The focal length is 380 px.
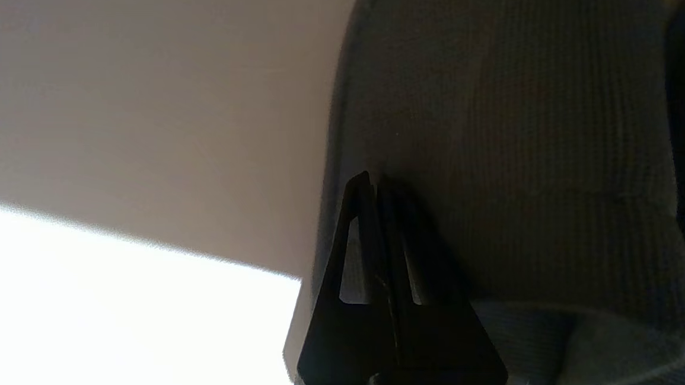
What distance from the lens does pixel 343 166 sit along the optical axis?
0.483ft

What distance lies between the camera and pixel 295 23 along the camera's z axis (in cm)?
15.3

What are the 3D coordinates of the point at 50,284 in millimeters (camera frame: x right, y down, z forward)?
(-117, 37, 152)

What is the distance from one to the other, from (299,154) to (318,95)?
2.5 cm

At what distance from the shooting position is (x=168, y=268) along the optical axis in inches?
5.91

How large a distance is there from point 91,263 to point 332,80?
121mm

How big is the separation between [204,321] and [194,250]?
0.028 m

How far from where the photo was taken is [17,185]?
15.5 cm

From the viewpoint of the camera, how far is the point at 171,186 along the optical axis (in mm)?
152

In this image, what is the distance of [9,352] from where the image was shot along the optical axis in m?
0.151

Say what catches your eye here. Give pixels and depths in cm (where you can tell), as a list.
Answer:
- slippers (497,163)
- shoe shelf (141,103): 15.4 cm

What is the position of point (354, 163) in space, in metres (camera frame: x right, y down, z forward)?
(0.005, -0.011, 0.141)

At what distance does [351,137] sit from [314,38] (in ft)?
0.146

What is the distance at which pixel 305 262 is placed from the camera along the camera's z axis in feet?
0.484

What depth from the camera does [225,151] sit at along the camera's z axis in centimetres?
15.2
